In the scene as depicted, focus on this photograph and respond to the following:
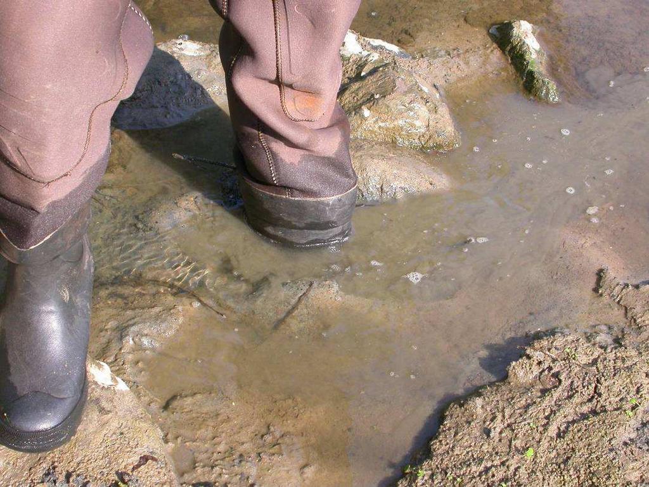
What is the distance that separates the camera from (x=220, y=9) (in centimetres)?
178

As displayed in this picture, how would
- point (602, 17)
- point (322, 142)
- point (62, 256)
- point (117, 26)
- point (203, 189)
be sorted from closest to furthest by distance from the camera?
point (117, 26) < point (62, 256) < point (322, 142) < point (203, 189) < point (602, 17)

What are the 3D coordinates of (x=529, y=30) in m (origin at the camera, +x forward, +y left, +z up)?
(3.46, -1.10, 1.14)

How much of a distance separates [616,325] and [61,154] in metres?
1.66

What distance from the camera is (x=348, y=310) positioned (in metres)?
2.12

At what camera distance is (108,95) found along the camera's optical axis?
1504 mm

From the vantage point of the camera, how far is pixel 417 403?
6.12ft

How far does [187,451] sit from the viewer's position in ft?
5.63

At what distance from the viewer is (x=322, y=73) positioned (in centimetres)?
190

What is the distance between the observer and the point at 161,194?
246cm

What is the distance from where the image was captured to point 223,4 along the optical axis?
176cm

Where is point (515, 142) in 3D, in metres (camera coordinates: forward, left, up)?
(2.88, -0.85, 0.45)

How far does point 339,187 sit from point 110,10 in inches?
39.7

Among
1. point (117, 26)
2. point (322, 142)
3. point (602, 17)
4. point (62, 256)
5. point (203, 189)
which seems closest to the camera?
point (117, 26)

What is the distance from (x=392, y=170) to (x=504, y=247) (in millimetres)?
543

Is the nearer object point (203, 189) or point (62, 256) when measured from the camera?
point (62, 256)

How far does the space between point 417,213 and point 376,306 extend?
0.52 meters

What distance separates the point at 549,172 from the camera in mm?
2705

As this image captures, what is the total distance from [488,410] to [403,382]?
0.27 metres

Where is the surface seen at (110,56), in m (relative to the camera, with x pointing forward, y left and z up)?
(1.48, 0.49, 0.43)

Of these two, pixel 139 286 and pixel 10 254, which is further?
pixel 139 286

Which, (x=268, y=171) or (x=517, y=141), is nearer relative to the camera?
(x=268, y=171)

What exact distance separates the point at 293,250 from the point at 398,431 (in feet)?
2.56
